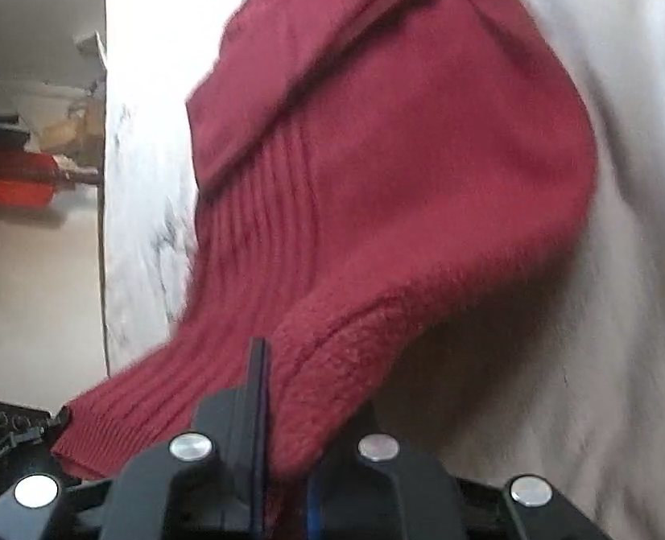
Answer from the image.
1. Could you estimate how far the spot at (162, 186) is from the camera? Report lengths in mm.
743 millimeters
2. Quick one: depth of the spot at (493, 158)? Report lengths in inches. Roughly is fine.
11 inches
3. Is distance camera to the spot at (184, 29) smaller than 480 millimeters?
No
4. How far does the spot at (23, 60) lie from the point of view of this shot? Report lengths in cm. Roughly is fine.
234 centimeters
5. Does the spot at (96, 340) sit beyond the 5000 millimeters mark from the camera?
No
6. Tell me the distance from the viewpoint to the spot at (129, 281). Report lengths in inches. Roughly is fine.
34 inches
